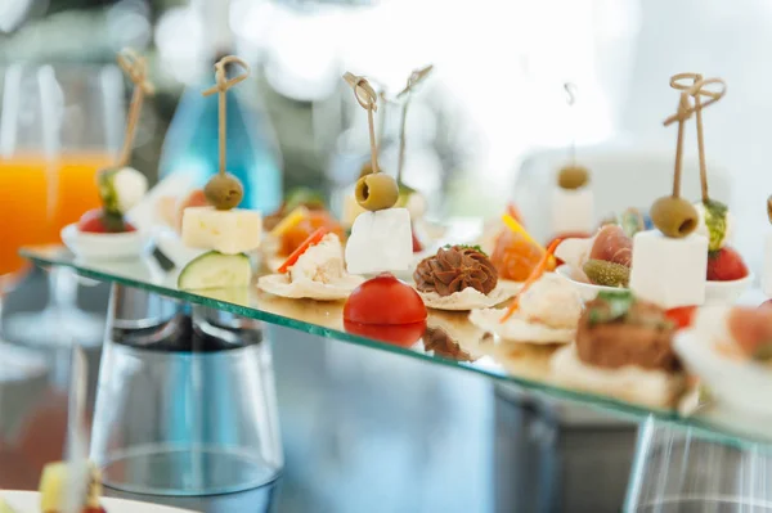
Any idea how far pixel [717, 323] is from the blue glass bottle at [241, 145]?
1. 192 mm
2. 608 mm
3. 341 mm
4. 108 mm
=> 2
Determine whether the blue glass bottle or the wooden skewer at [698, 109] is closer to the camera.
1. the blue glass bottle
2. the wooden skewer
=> 2
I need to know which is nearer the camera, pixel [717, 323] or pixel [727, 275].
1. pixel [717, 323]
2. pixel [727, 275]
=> 1
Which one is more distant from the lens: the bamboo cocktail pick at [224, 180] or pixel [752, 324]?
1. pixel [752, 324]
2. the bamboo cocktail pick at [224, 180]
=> 2
